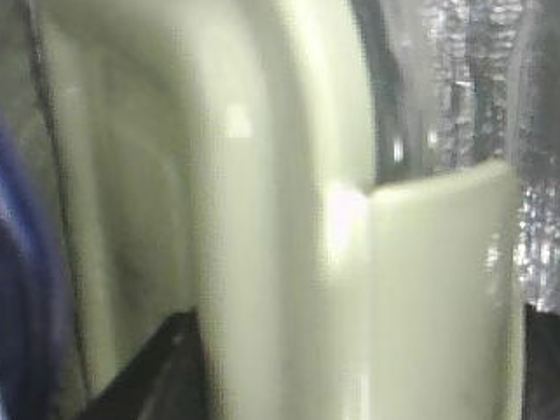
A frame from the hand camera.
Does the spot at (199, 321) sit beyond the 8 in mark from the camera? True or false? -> false
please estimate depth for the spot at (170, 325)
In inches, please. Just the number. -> 4.4
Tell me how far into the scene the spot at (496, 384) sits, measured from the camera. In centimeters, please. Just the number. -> 9.8
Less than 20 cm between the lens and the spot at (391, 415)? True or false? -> true
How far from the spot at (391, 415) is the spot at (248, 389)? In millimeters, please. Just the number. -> 19
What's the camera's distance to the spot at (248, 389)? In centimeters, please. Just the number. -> 10.3
